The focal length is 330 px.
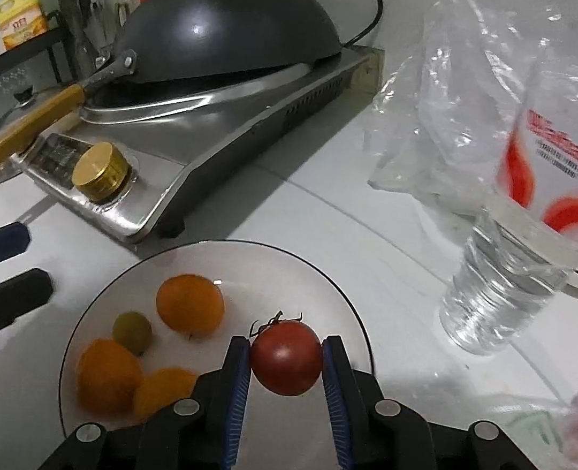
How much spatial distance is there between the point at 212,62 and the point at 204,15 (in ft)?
0.193

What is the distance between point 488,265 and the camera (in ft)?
0.477

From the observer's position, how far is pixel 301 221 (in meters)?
0.272

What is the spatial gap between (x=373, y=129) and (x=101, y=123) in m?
0.249

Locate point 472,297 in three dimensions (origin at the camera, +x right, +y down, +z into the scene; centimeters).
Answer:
(10.4, 3.4, 16.3)

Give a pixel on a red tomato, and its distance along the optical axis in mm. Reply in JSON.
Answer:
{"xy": [286, 357], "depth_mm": 109}

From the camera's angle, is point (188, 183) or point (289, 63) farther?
point (289, 63)

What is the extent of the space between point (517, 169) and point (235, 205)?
22.7 cm

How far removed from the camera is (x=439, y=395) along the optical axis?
0.165 m

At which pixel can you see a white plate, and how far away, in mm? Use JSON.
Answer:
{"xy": [343, 304], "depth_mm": 177}

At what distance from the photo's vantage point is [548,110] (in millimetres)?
90

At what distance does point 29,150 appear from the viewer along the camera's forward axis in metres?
0.285

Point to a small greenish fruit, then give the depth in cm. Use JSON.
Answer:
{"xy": [132, 332], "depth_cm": 17.3}

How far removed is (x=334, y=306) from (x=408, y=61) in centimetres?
20.4

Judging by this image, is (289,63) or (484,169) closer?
(484,169)

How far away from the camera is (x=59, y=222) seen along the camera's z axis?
294 millimetres

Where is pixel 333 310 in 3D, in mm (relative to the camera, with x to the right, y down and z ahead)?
(25, 42, 180)

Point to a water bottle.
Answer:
(552,165)

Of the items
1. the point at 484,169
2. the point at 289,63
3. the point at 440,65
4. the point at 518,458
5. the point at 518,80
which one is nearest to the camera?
the point at 518,458

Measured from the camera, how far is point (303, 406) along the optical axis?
15.9 centimetres

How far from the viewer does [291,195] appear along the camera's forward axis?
298mm

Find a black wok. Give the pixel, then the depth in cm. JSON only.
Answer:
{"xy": [231, 32], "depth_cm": 27.6}
